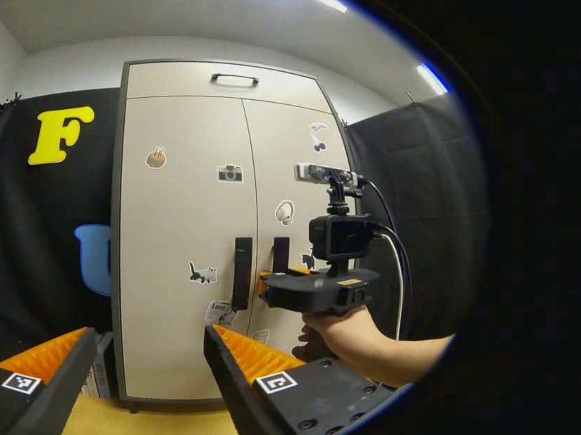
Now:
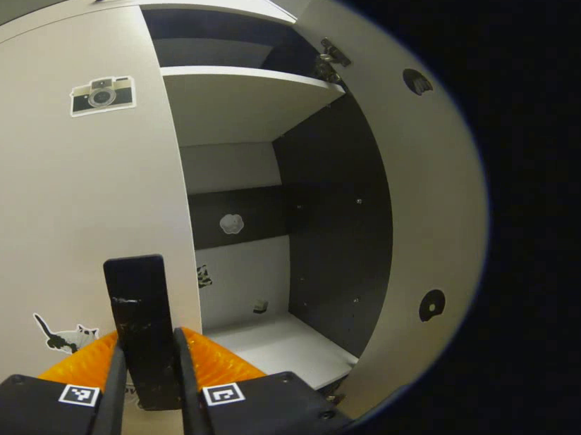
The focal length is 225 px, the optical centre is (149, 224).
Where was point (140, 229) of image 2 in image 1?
[240, 230]
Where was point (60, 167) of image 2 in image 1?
[214, 202]
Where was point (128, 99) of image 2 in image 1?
[241, 179]
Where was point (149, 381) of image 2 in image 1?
[239, 286]
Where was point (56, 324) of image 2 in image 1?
[197, 267]
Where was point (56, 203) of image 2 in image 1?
[211, 216]
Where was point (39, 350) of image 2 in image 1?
[180, 282]
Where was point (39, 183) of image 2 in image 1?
[204, 207]
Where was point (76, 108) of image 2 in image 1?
[221, 178]
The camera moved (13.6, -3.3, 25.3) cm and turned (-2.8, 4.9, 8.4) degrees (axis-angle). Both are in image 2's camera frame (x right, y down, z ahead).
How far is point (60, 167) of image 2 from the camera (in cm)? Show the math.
Match in image 1: (214, 202)
Lens distortion: too large to triangulate
Depth by eye ≈ 14.4 cm
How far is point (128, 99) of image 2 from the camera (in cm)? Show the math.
Match in image 1: (241, 179)
Lens distortion: too large to triangulate
Depth by eye ≈ 14.0 cm
